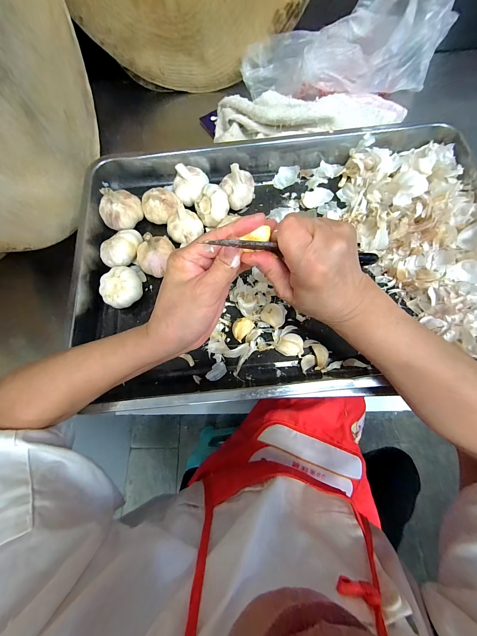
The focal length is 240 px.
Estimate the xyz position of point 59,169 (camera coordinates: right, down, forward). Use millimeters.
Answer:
(-265, -220, 362)

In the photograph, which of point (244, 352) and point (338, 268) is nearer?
point (338, 268)

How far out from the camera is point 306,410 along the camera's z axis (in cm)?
44.0

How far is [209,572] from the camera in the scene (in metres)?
0.176

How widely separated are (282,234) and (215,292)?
70 millimetres

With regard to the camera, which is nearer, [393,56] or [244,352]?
[244,352]

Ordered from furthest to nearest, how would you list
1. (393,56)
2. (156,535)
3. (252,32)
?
1. (252,32)
2. (393,56)
3. (156,535)

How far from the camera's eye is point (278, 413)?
0.453 meters

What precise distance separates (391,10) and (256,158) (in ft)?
0.864

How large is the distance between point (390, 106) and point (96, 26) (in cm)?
50.7

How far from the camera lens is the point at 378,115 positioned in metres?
0.400

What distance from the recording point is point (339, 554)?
8.38 inches

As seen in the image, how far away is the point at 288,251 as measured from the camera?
189mm

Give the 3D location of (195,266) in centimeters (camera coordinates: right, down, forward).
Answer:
(-3.7, -4.5, 21.1)

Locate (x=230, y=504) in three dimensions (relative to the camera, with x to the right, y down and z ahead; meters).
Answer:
(-0.008, 0.186, 0.244)

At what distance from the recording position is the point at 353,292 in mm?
216

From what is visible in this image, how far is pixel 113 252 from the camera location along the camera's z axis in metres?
0.341

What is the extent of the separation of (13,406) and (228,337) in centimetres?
23.3

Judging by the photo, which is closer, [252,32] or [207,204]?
[207,204]

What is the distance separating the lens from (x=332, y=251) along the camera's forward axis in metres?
0.185

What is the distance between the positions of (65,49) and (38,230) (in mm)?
303

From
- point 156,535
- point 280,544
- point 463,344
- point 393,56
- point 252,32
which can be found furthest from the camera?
point 252,32

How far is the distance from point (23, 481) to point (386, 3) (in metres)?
0.716
